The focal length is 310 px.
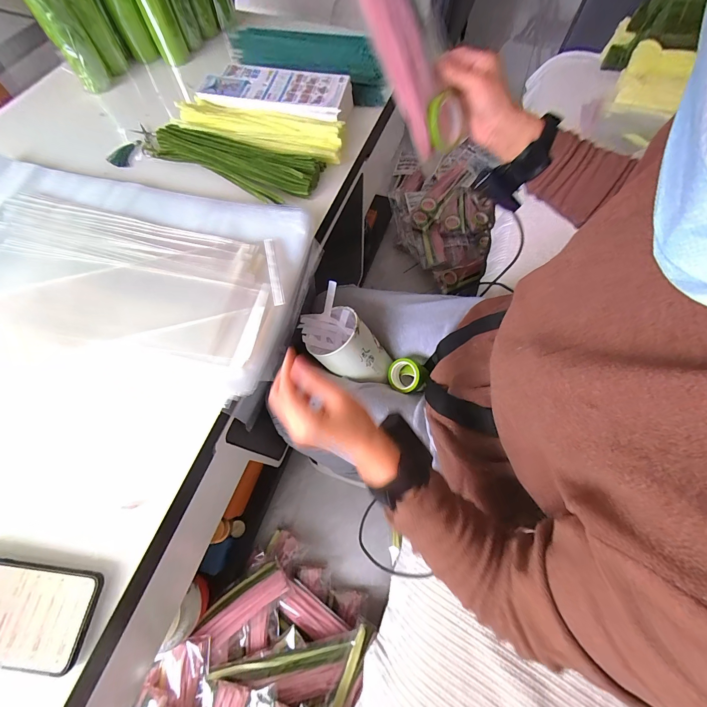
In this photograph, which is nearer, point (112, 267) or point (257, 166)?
point (112, 267)

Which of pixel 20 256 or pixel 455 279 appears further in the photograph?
pixel 455 279

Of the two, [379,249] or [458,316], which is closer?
[458,316]

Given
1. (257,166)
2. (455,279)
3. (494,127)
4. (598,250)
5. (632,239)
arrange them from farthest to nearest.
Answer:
(455,279) > (257,166) > (494,127) > (598,250) > (632,239)

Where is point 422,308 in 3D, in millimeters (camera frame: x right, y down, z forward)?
(127, -83, 571)

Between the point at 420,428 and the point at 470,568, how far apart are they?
0.211 m

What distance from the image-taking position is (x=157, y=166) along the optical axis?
586 millimetres

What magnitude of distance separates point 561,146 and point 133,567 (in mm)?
690

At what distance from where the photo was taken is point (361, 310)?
1.902 feet

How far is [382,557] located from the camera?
0.827 meters

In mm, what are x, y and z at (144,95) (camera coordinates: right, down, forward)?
(-504, -621, 755)

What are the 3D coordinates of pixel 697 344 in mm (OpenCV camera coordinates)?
(185, -5, 169)

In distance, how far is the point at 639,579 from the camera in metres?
0.154

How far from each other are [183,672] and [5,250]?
2.717 ft

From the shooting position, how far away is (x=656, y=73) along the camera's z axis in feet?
2.993

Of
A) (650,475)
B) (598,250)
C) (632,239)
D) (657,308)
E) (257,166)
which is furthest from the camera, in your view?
(257,166)

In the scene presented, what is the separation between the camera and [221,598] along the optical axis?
68.1 centimetres

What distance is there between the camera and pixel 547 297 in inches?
11.53

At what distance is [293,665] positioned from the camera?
0.626m

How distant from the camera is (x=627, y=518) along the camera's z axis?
0.574ft

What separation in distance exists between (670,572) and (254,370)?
0.389 m

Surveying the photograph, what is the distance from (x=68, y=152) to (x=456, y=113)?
3.189 ft

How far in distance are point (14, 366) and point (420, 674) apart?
0.707m
